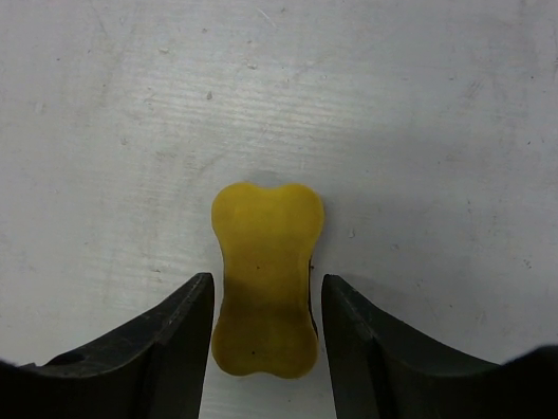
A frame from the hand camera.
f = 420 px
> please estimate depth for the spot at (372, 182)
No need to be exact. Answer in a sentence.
It's roughly 162 millimetres from the lens.
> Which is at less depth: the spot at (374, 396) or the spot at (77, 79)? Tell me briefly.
The spot at (374, 396), by the look of it.
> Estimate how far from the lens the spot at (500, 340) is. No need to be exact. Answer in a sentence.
The depth is 163 millimetres.
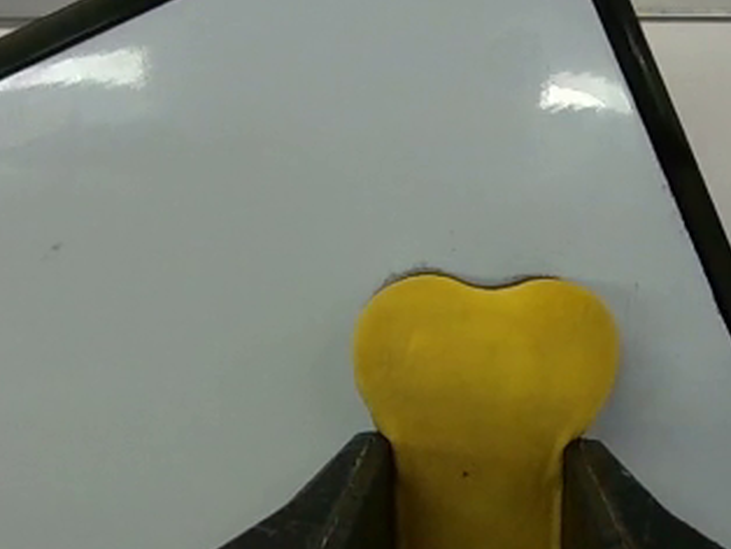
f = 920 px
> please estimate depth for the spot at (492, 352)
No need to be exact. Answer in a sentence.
It's roughly 134 millimetres from the lens.
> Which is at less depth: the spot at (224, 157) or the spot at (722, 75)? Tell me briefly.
The spot at (224, 157), by the look of it.
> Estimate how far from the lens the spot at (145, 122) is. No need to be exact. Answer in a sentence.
The depth is 147 millimetres.
